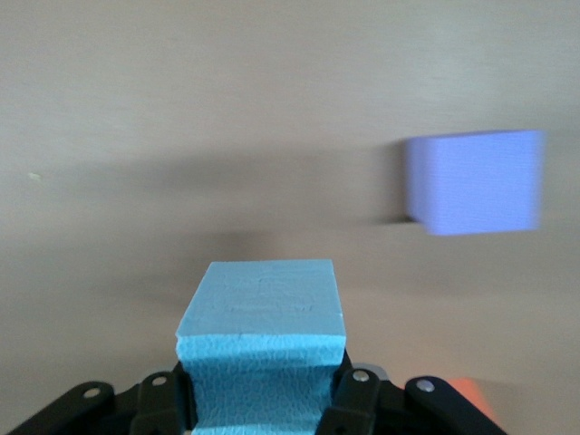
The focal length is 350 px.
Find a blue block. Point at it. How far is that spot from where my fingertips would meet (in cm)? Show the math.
Where the fingertips would meet: pixel (269, 346), depth ≈ 16.4 cm
Blue block: pixel (474, 183), depth ≈ 20.6 cm
Forward = object depth − fingertip depth = 20.6 − 16.4 = 4.2 cm
Right of the fingertips ≈ 11.8 cm
Down from the fingertips ≈ -8.1 cm
Distance = √(forward² + right² + down²) = √(4.2² + 11.8² + (-8.1)²) = 14.9 cm
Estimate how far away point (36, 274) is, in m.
0.319
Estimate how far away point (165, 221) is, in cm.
29.7
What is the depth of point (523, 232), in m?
0.276
